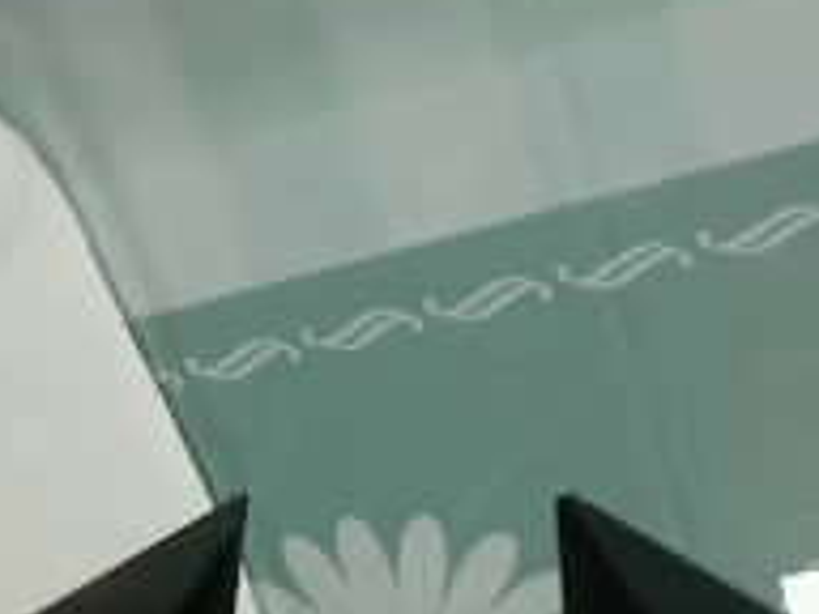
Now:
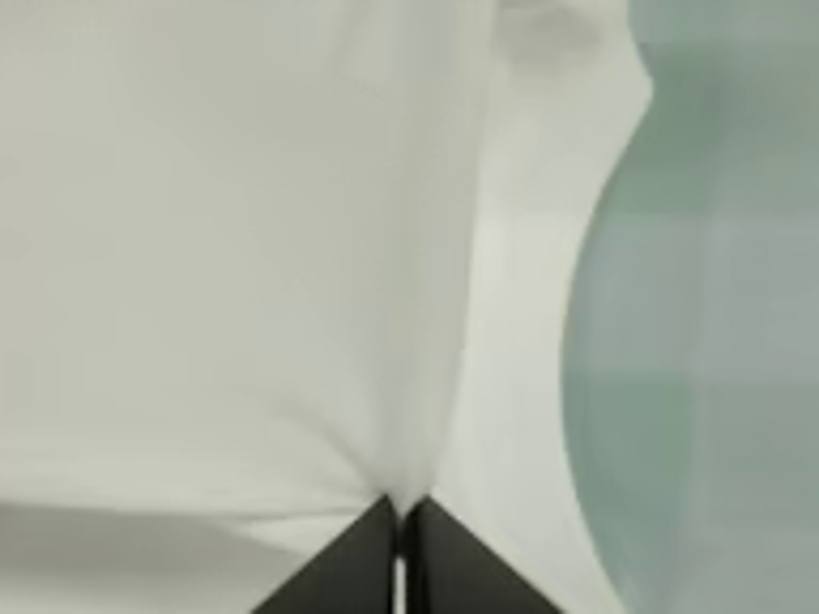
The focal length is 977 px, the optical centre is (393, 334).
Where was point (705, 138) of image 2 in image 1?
out of view
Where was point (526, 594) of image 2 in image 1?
on the gripper
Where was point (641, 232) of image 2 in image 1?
out of view
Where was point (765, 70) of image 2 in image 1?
out of view
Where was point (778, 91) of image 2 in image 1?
out of view
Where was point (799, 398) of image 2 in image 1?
[131, 2]
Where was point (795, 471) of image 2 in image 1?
[166, 75]
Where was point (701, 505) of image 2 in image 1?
[111, 137]
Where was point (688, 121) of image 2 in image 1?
out of view
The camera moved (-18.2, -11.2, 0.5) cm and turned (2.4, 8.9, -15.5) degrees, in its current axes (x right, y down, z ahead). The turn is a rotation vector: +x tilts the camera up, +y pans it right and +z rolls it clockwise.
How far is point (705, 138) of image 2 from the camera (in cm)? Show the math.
Same point in image 1: out of view, so can't triangulate
Depth by eye ≈ 22.2 cm
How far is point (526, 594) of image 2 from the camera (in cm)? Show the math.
Same point in image 1: it moves with the camera, so can't triangulate
Depth by eye ≈ 14.6 cm
